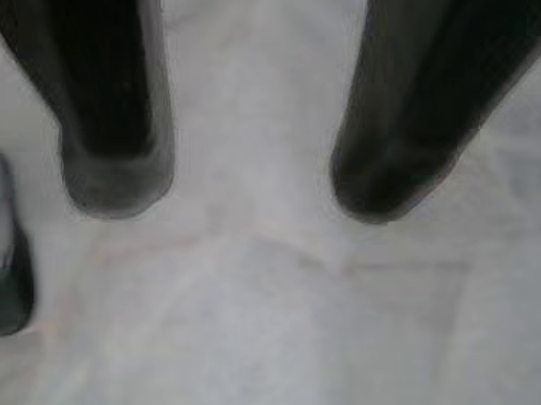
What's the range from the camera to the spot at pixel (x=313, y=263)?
64.1 cm.
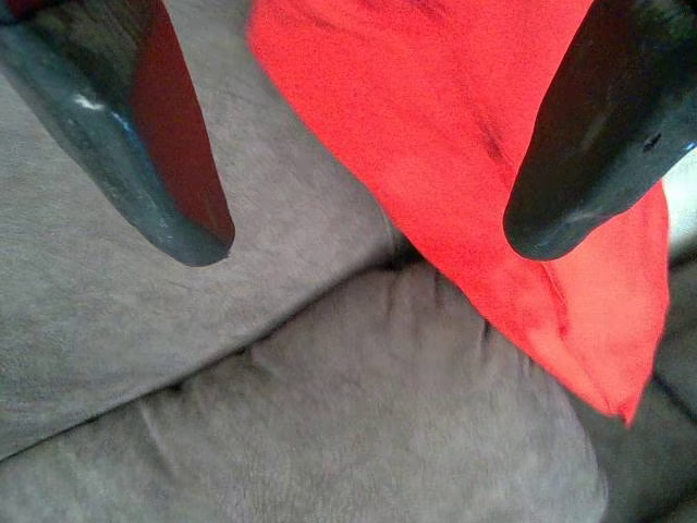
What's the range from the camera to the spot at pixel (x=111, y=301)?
24.1 cm.
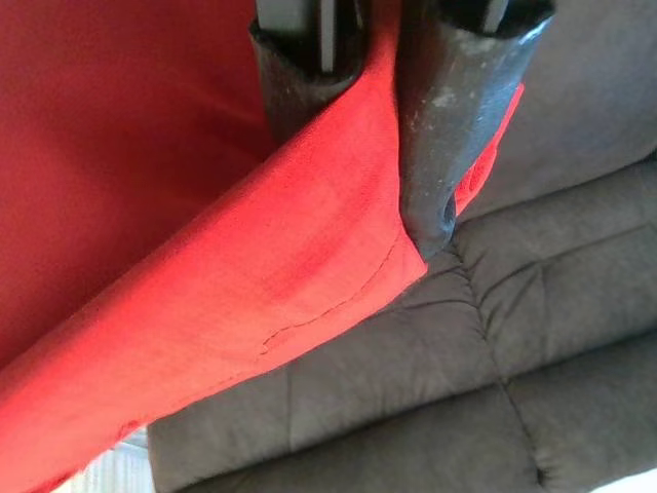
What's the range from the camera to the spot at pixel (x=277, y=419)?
76.3 cm.
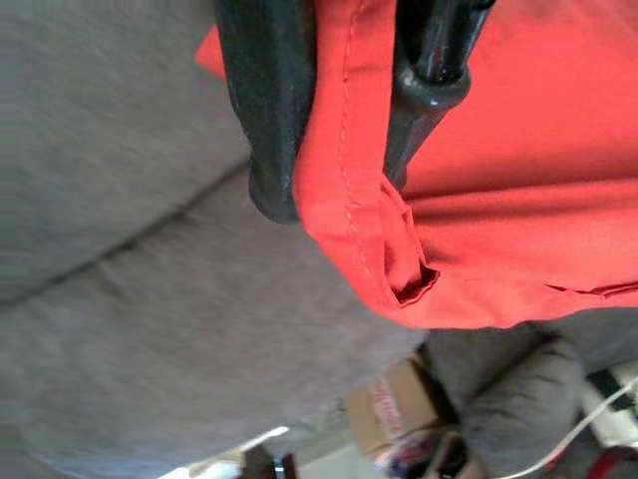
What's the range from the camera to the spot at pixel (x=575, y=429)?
87.7 cm.
